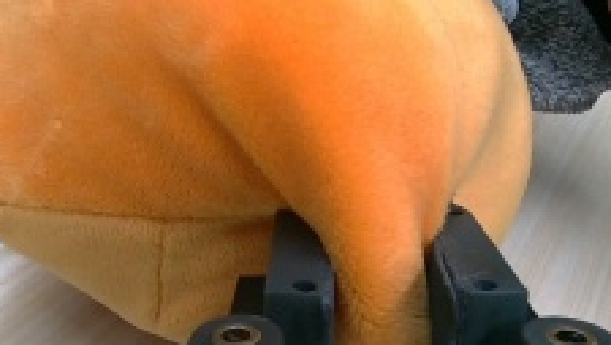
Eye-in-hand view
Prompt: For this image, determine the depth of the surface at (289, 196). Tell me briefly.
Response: Around 0.089m.

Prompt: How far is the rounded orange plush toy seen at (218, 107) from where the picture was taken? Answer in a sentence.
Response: It's about 0.085m away.

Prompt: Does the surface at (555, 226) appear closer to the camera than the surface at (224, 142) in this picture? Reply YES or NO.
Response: NO

